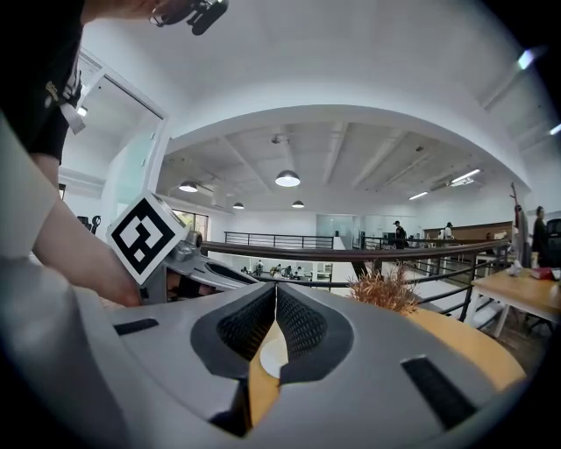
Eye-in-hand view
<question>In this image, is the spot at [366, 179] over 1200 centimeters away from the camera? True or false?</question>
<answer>False</answer>
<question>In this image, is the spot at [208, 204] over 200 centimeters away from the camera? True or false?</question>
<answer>True</answer>
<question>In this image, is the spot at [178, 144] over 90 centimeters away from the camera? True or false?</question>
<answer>True</answer>
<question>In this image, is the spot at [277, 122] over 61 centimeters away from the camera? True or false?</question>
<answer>True</answer>
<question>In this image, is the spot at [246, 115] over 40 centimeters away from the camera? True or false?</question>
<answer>True</answer>
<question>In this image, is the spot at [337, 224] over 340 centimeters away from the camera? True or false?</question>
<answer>True</answer>
